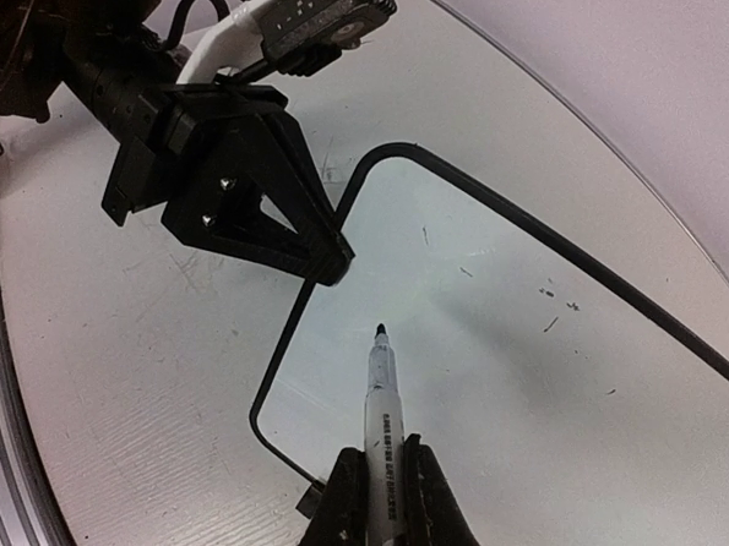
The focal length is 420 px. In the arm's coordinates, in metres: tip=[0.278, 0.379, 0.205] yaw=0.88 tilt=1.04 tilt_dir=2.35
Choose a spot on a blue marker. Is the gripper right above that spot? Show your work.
Blue marker: pixel (381, 405)
Spot straight below the gripper: (392, 465)
Offset right in the picture ~ -0.002 m
Offset up in the picture ~ 0.015 m
Picture right, in the arm's axes = (cos(yaw), sin(yaw)) = (cos(0.88), sin(0.88)) = (0.637, 0.771)
Picture up, in the arm's axes = (-sin(yaw), cos(yaw)) = (-0.771, 0.637)
Move = offset right * picture right + offset up * picture up = -0.002 * (0.637, 0.771) + 0.015 * (-0.771, 0.637) = (-0.013, 0.008) m
Target = tip + move = (0.278, 0.379) + (-0.013, 0.008) = (0.265, 0.387) m
Length of the move = sqrt((-0.013)**2 + 0.008**2) = 0.015 m
Lined up (within 0.02 m)? 0.015 < 0.02, so yes
